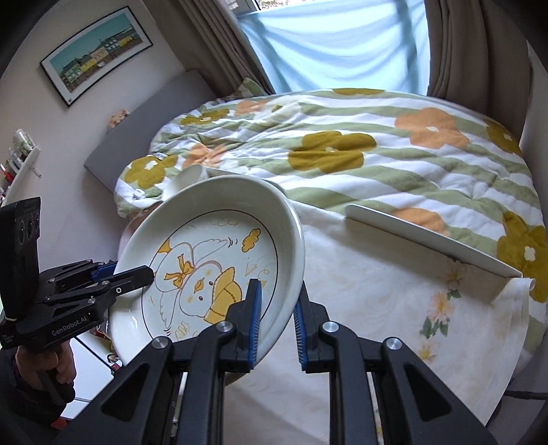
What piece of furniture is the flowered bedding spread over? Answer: A bed
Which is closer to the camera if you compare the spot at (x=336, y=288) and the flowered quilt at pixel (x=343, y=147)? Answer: the spot at (x=336, y=288)
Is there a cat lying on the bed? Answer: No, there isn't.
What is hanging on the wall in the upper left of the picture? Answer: A framed picture
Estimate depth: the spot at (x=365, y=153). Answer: 56.7cm
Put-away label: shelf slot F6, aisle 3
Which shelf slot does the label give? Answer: The label gives shelf slot F6.
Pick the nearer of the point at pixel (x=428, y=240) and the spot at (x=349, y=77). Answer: the point at pixel (x=428, y=240)
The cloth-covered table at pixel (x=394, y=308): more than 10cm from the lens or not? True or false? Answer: true
